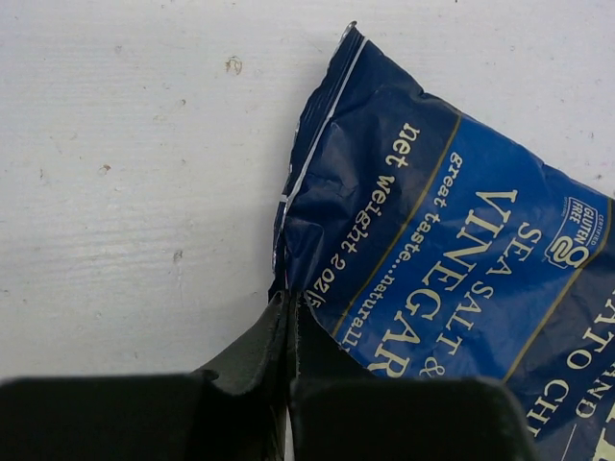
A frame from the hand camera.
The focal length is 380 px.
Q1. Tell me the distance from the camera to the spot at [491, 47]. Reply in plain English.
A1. The spot at [491, 47] lies at roughly 17.0 cm from the camera.

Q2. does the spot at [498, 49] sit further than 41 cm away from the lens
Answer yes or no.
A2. no

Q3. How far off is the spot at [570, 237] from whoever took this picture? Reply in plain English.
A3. In camera coordinates, the spot at [570, 237] has a depth of 13.5 cm.

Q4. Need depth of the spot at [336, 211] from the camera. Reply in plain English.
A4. In this image, the depth of the spot at [336, 211] is roughly 13.2 cm.

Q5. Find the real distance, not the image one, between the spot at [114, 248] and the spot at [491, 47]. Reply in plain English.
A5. distance from the spot at [114, 248] to the spot at [491, 47] is roughly 18.5 cm

